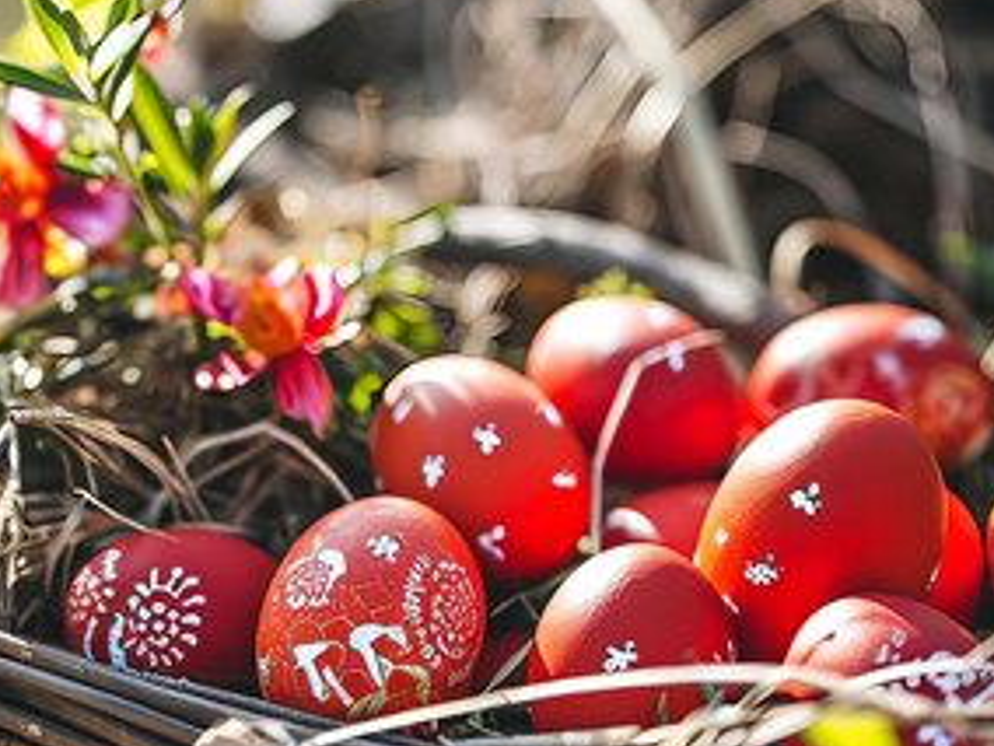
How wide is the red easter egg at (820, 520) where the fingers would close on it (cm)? 4.2 centimetres.
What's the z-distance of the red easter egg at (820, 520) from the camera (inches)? 27.9 inches.
